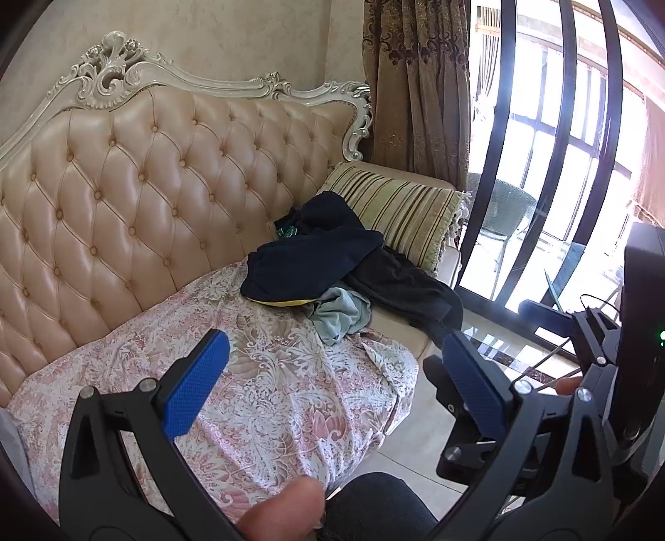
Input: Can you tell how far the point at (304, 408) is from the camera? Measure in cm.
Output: 39.7 centimeters.
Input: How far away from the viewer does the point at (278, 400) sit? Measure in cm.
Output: 39.0 centimeters.
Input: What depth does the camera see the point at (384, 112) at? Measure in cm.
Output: 101.3 centimeters.
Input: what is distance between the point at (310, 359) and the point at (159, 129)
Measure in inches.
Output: 28.2 inches.
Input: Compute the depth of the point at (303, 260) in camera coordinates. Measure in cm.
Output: 64.9 centimeters.
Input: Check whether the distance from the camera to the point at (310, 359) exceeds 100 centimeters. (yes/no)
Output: No.
